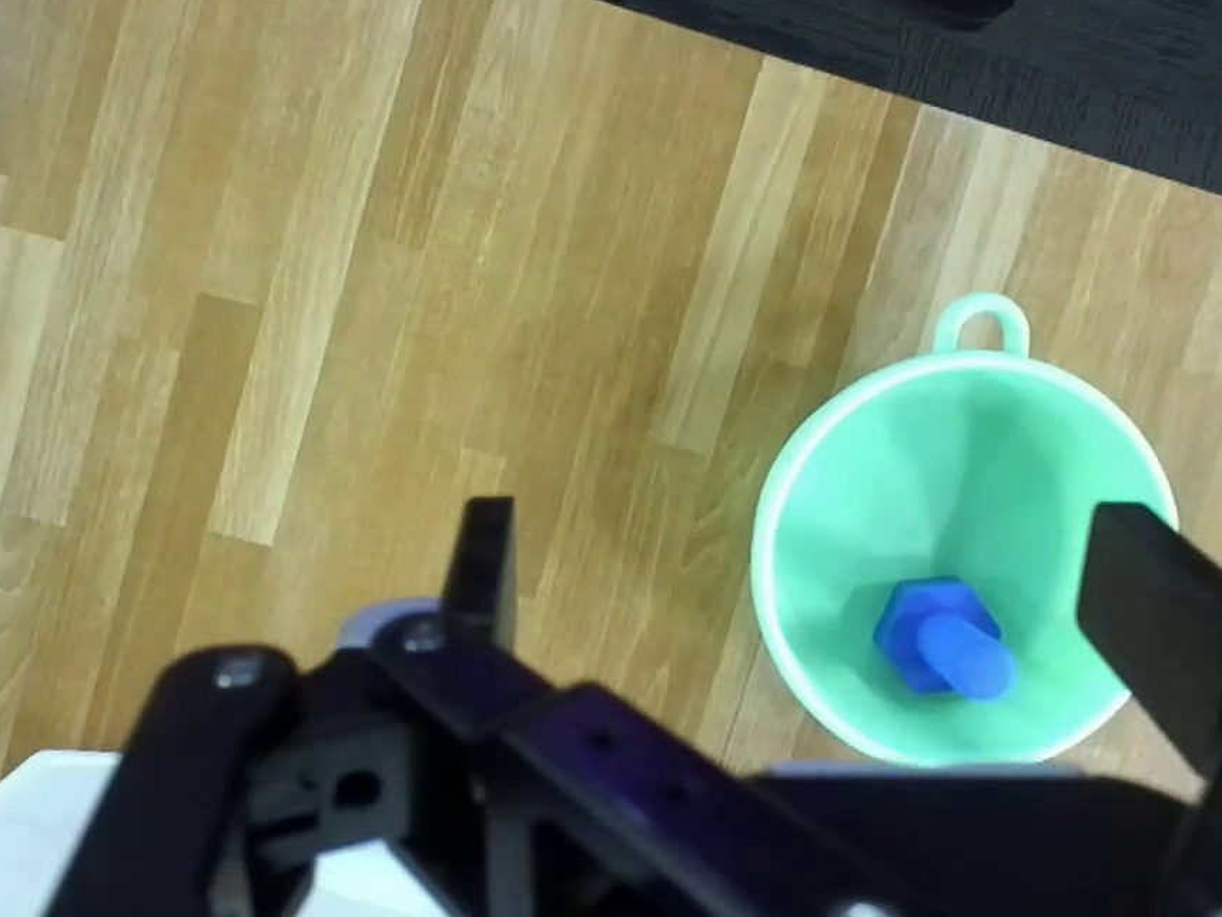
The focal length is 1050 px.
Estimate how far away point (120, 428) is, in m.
0.421
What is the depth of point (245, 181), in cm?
41.5
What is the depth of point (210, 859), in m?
0.083
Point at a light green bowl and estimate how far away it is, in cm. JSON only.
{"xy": [943, 477], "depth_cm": 43.6}
